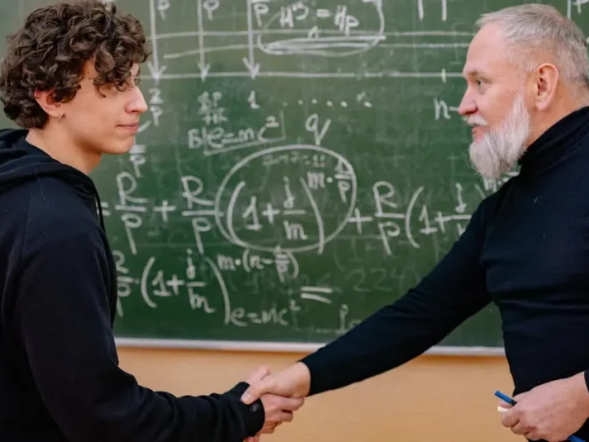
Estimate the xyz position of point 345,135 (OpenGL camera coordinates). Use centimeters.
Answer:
(17, 29, -260)

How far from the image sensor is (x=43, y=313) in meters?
1.32

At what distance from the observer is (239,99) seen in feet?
8.64

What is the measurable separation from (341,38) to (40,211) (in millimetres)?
1495

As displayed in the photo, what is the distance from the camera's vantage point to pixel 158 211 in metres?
2.69

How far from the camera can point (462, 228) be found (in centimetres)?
258

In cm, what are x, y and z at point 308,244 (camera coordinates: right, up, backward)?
(5, -8, -263)

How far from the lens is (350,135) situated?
260 cm

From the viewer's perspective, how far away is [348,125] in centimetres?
260

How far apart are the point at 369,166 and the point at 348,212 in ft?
0.56

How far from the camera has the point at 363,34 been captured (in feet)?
8.45

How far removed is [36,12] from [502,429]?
1.99 m

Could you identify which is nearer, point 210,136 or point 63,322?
point 63,322

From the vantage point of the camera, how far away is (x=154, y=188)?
8.82 ft

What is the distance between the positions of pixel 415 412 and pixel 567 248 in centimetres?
124

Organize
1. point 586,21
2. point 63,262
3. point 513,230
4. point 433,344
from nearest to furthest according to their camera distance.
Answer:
point 63,262 → point 513,230 → point 433,344 → point 586,21

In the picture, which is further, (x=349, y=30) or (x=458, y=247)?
(x=349, y=30)

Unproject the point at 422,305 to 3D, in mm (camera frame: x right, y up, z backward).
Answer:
(341, -224, -2043)

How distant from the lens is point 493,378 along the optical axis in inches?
103

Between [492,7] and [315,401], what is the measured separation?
147 cm

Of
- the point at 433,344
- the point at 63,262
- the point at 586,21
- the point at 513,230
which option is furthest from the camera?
the point at 586,21

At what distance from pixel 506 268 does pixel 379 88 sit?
1.04m
